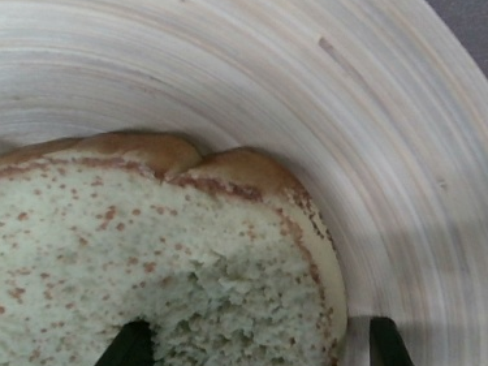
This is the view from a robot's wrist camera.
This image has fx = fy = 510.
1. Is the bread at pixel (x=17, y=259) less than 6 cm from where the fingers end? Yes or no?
No
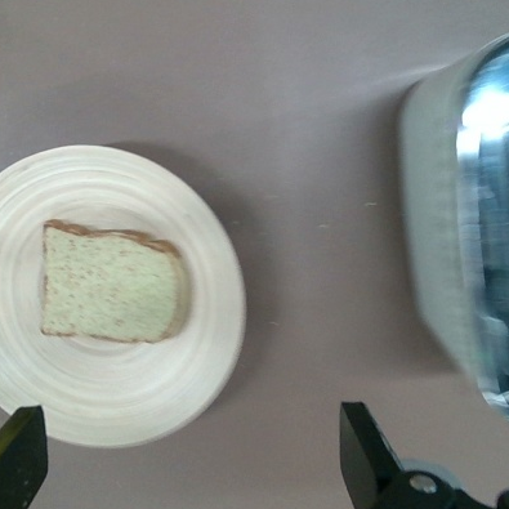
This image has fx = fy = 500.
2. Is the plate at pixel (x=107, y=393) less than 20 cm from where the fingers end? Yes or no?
No
